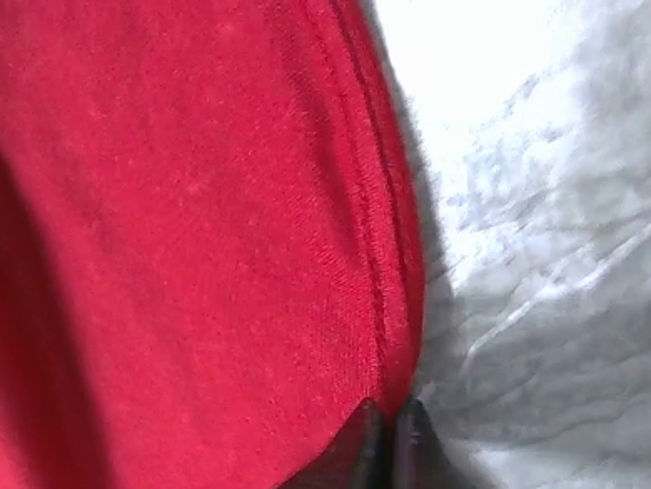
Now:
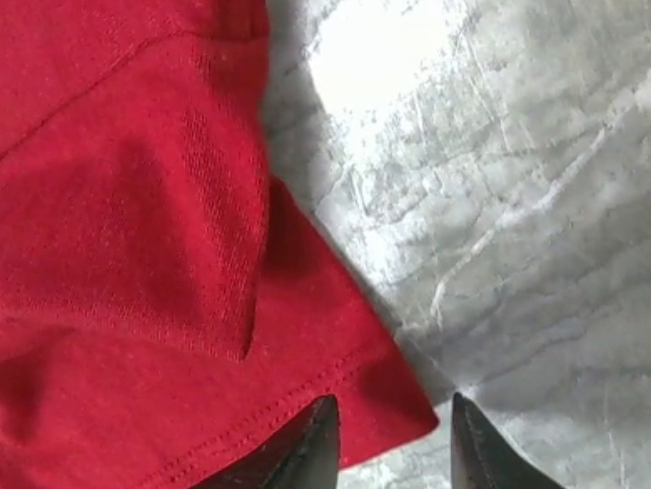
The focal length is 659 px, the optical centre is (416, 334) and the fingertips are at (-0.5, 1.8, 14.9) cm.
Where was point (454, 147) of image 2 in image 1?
[497, 214]
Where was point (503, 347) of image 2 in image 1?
[531, 419]
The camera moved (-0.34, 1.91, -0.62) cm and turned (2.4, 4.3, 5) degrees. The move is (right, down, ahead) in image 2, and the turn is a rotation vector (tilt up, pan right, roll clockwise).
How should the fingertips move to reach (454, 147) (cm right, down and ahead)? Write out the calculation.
Match in image 1: (497, 214)
Lens distortion: small
With the camera's turn undone = (497, 214) rotated by (-2.4, -4.3, -5) degrees = (437, 239)
Shift in y = 239 - 147 = 92 px
Pixels from centre = 239 - 334 = -95 px
Depth = (focal length × move down - pixels from centre × move ahead) / shift = (659 × 1.91 - (-95) × (-0.62)) / 92 = (1258.69 - 58.9) / 92 = 1199.79 / 92 = 13.0 cm
Right of the camera = (x - centre x) × depth / focal length = (454 - 416) × 13.0 / 659 = 0.7 cm
Down from the camera = (y - centre y) × depth / focal length = (147 - 334) × 13.0 / 659 = -3.7 cm
Offset = (right, down, depth) - fingertips = (0.7, -3.7, 13.0) - (-0.5, 1.8, 14.9) = (1.2, -5.5, -1.9) cm
Is that point where the fingertips would close? no
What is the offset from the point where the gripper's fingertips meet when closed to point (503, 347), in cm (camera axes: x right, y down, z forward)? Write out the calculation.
Match in image 1: (531, 419)
Lens distortion: small
With the camera's turn undone = (531, 419) rotated by (-2.4, -4.3, -5) degrees = (489, 438)
Shift in y = 438 - 347 = 91 px
Pixels from centre = 438 - 334 = 104 px
Depth = (focal length × move down - pixels from centre × move ahead) / shift = (659 × 1.91 - 104 × (-0.62)) / 91 = (1258.69 - (-64.48)) / 91 = 1323.17 / 91 = 14.5 cm
Right of the camera = (x - centre x) × depth / focal length = (503 - 416) × 14.5 / 659 = 1.9 cm
Down from the camera = (y - centre y) × depth / focal length = (347 - 334) × 14.5 / 659 = 0.3 cm
Offset = (right, down, depth) - fingertips = (1.9, 0.3, 14.5) - (-0.5, 1.8, 14.9) = (2.4, -1.5, -0.4) cm
Is that point where the fingertips would close? maybe
